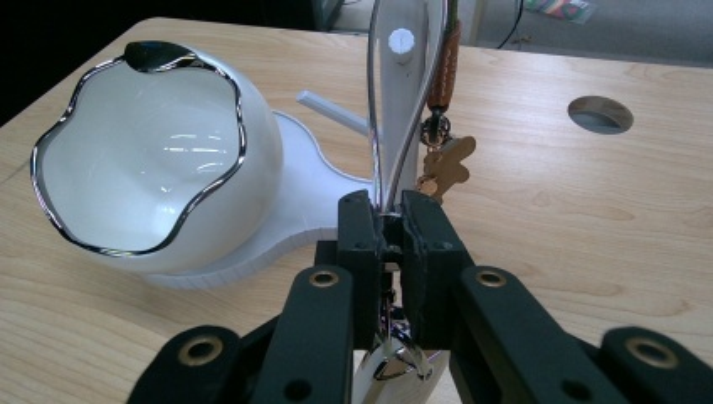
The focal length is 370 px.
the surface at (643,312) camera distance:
207 millimetres
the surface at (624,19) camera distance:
1589 millimetres
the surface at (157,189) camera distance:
258 millimetres
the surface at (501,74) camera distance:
350 millimetres
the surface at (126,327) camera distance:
228 millimetres
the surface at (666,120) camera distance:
295 millimetres
